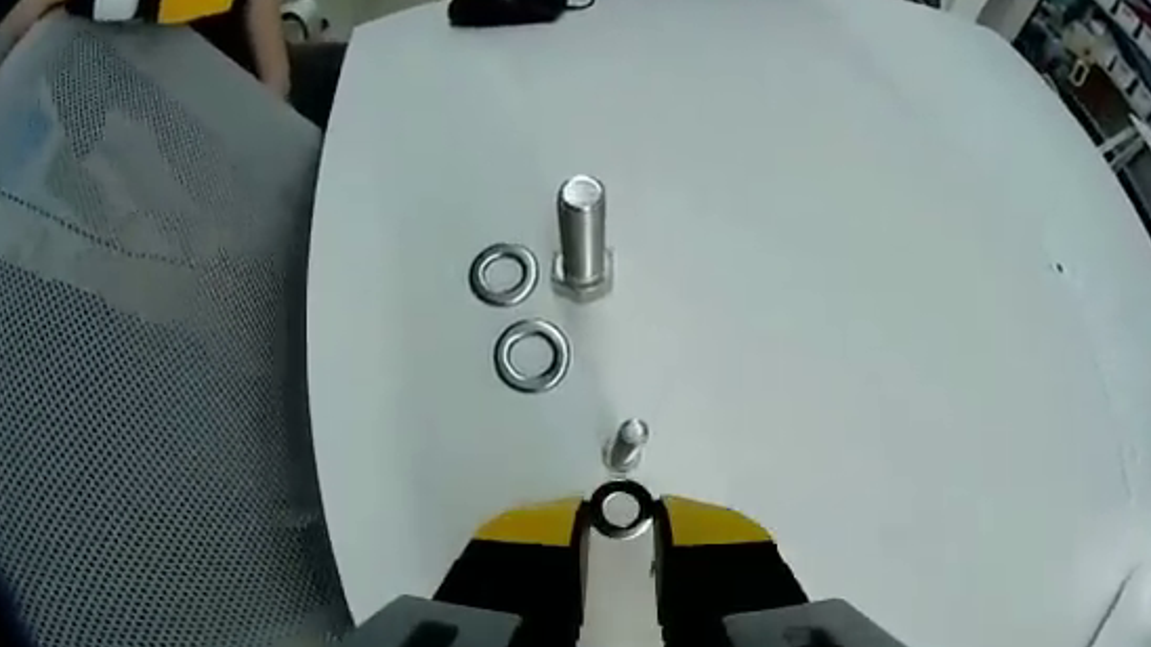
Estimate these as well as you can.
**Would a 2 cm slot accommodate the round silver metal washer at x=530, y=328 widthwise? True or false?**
false

